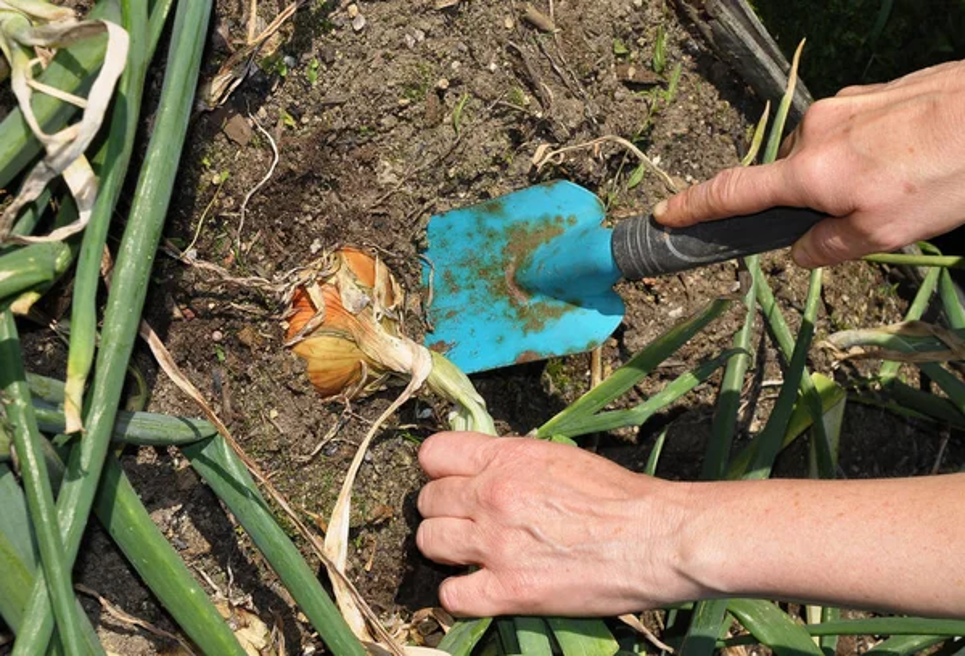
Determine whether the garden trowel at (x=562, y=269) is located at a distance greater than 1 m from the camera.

No

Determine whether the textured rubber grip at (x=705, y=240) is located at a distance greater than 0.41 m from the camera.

Yes

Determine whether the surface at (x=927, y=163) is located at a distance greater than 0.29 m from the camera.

Yes

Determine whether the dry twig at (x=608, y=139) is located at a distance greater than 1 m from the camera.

No

